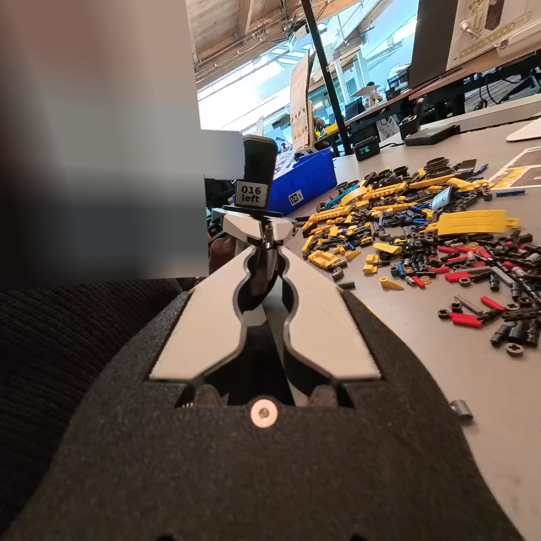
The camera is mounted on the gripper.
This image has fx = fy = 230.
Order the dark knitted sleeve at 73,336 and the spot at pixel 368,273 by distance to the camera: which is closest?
The dark knitted sleeve at 73,336
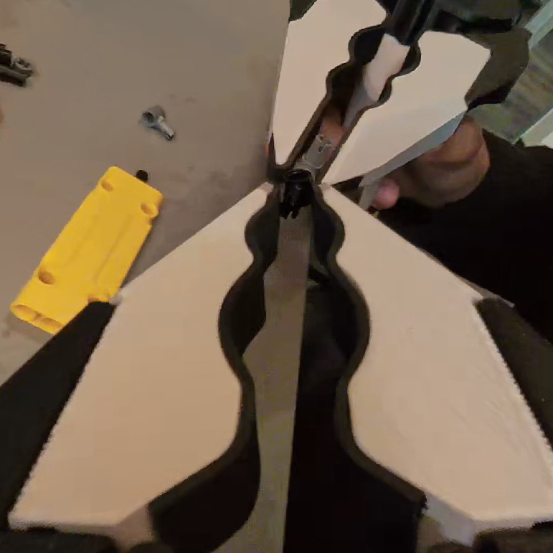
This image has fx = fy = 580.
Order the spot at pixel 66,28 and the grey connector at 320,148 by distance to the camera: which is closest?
The grey connector at 320,148
